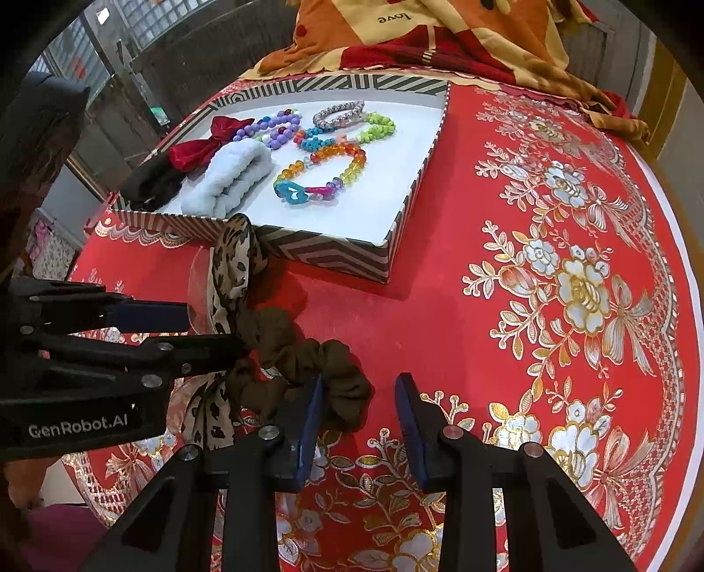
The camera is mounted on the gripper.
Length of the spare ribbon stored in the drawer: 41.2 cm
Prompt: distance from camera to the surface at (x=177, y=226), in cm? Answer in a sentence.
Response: It's about 17.0 cm away.

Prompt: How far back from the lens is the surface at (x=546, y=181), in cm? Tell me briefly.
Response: Roughly 16.5 cm from the viewpoint.

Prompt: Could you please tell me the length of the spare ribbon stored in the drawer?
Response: The spare ribbon stored in the drawer is 41.2 cm long.

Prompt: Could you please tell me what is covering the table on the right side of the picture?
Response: A red floral tablecloth

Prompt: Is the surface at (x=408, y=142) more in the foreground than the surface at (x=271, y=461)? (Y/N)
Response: N

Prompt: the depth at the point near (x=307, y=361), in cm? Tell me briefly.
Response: Estimated at 12.1 cm.

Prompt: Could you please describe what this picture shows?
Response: Black gripper jaws are near a brown scrunchie on a red floral tablecloth, with a striped-edged box of hair ties and beaded bracelets behind it.

